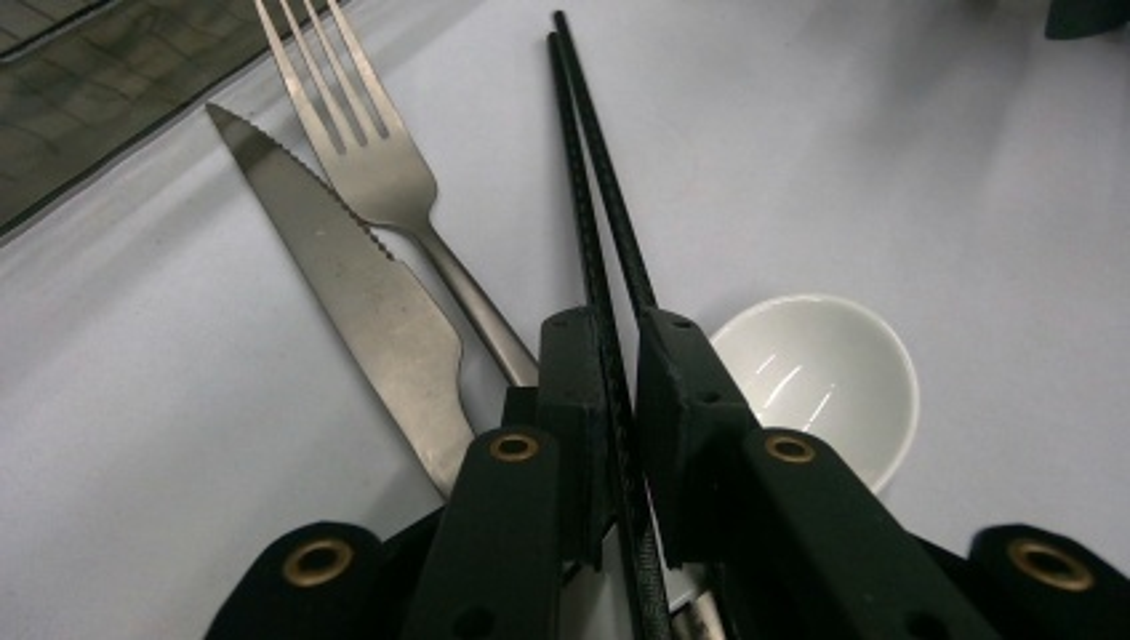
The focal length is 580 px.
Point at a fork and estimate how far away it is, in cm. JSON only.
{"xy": [374, 166], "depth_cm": 14.6}
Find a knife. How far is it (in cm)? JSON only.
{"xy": [398, 334], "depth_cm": 12.4}
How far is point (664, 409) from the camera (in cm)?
8.1
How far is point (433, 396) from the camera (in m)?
0.119
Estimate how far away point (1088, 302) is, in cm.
16.1
